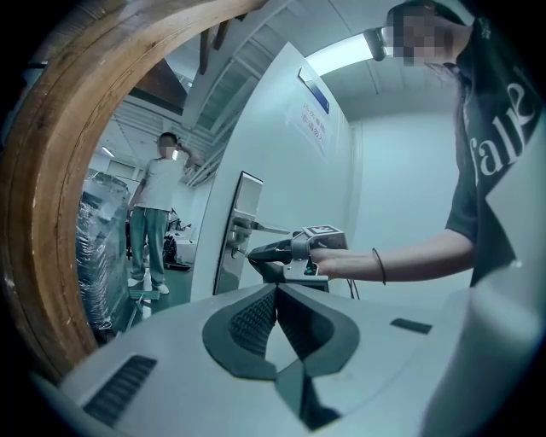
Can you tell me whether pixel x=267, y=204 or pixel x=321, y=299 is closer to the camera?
pixel x=321, y=299
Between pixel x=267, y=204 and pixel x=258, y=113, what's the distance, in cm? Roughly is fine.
29
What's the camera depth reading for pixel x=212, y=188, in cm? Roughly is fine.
28
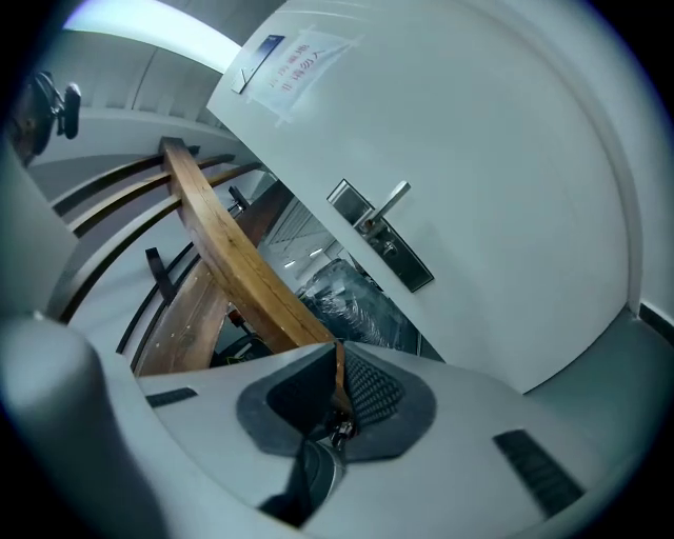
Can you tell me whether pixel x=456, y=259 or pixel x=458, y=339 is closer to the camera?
pixel x=456, y=259
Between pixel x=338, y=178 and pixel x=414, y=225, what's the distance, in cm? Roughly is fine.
22
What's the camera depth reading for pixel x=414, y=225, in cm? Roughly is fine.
35
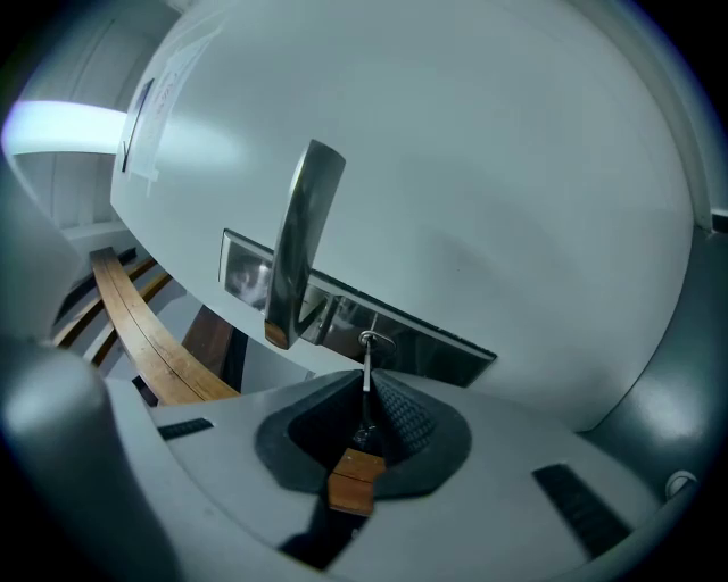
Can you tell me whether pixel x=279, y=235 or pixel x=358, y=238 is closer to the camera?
pixel x=279, y=235
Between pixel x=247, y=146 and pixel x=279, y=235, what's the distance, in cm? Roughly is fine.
16
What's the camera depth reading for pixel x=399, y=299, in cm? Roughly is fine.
16
